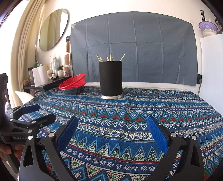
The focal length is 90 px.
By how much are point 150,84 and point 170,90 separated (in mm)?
196

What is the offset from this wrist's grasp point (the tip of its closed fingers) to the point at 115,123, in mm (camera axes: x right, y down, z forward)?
(10, 47, 94)

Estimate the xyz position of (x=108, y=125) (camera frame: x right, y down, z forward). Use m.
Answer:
(-0.008, 0.085, 0.214)

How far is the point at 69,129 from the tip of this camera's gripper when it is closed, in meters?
0.069

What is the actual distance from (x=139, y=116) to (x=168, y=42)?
0.616 metres

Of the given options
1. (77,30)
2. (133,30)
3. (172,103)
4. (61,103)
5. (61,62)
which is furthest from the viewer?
(61,62)

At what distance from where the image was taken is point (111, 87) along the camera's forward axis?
0.372 metres

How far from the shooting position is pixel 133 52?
56.2 cm

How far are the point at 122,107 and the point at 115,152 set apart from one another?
185mm

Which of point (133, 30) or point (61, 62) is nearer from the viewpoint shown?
point (133, 30)

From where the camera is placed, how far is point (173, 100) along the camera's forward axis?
1.043 ft

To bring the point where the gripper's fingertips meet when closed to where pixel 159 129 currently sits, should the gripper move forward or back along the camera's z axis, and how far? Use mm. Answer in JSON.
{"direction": "back", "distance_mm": 57}

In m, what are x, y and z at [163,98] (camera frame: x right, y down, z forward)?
(0.242, 0.026, 0.344)

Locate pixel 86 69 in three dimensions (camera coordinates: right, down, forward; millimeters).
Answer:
(-218, -200, 700)

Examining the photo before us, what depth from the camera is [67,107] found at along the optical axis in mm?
309

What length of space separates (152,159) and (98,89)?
17.44 inches

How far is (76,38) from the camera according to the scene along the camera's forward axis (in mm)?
622

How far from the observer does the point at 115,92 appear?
1.251 feet

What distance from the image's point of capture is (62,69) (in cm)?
70.9

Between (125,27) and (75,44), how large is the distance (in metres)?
0.460

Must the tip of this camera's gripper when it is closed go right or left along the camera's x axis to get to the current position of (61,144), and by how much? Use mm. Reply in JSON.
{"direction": "left", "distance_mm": 47}

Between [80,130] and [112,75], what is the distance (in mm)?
247

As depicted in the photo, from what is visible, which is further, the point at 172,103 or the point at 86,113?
the point at 172,103

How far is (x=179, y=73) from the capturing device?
0.510 meters

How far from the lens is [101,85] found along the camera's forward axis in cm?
39.7

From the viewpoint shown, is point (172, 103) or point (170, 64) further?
point (170, 64)

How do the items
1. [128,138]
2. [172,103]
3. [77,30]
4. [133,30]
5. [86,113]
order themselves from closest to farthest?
[128,138] < [86,113] < [172,103] < [133,30] < [77,30]
